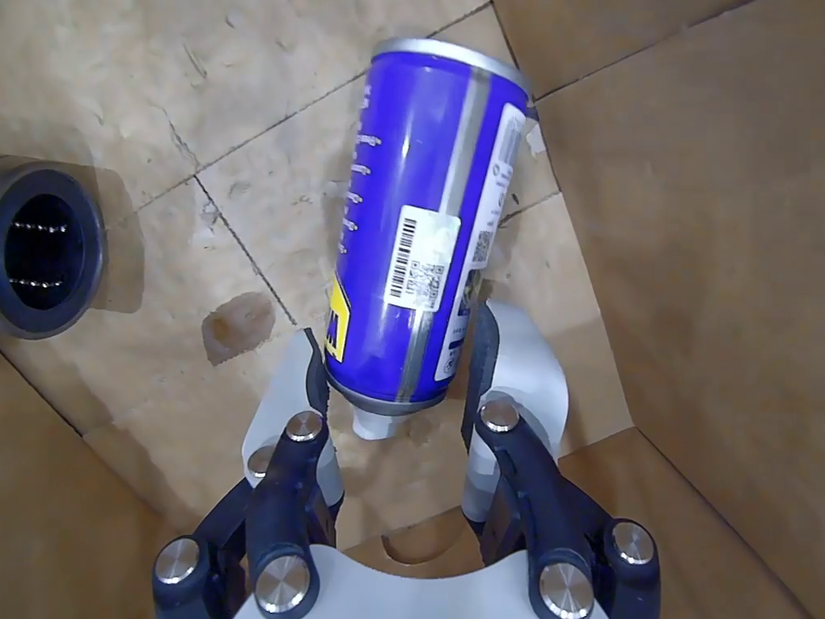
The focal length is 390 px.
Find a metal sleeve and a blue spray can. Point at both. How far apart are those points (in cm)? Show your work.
Metal sleeve: at (22, 251), depth ≈ 11.6 cm
Blue spray can: at (420, 229), depth ≈ 9.6 cm
Difference in the image plane ≈ 12.1 cm
Depth difference = 11.6 − 9.6 = 2.0 cm
Straight-line distance = √(difference in the image plane² + depth difference²) = √(12.1² + 2.0²) = 12.3 cm
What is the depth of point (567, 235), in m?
0.140
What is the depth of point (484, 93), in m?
0.087
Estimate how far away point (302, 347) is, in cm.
11.6
